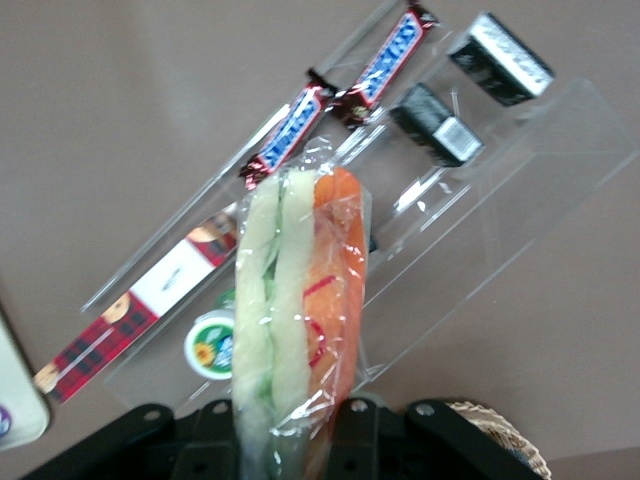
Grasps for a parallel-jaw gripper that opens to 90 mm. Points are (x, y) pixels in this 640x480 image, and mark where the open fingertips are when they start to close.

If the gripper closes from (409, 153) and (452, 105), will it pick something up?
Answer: Yes

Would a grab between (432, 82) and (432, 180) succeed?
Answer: Yes

